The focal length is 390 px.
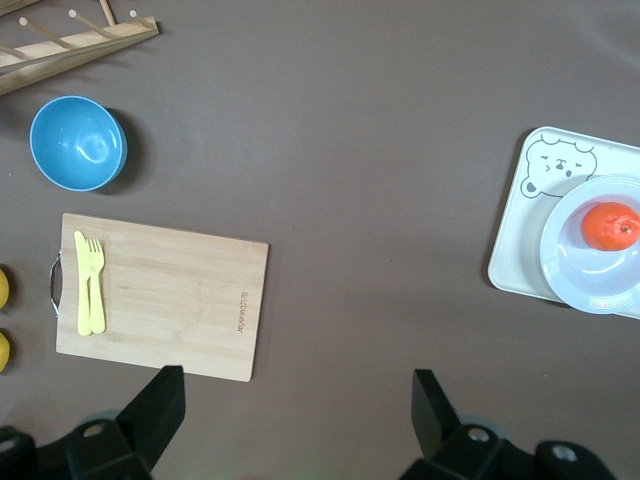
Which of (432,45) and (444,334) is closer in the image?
(432,45)

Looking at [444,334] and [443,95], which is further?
[444,334]

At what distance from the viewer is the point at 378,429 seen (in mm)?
678

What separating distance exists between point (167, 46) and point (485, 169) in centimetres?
52.9

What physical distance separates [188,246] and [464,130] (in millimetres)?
473

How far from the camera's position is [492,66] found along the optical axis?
59.1 centimetres

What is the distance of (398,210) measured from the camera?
0.624 meters

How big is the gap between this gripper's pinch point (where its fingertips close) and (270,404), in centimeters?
55.7

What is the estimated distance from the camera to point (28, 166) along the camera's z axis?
613mm

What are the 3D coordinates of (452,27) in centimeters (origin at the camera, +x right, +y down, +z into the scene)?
(19.6, -32.9, 58.3)

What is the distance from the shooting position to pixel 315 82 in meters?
0.595

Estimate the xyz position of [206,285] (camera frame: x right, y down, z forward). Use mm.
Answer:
(-189, 67, 628)

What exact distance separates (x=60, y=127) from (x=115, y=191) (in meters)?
0.116

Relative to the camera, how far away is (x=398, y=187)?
0.619m

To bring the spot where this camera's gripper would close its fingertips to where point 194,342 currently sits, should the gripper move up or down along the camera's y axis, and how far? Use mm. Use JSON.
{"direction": "down", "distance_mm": 101}

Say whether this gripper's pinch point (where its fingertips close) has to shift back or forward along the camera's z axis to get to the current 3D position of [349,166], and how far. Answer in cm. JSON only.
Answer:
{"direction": "forward", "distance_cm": 44.9}

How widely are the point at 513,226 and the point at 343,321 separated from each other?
0.317 metres

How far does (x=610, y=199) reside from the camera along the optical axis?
2.012ft

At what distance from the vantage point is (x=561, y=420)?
672 mm

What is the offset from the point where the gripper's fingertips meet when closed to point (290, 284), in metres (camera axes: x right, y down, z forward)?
(-0.043, 0.004, 0.476)

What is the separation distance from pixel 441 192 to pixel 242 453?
568mm

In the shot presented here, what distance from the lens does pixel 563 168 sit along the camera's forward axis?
61.2cm

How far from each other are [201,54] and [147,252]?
32.0 centimetres

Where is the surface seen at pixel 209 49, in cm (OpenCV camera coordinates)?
(-17.3, -29.7, 58.7)
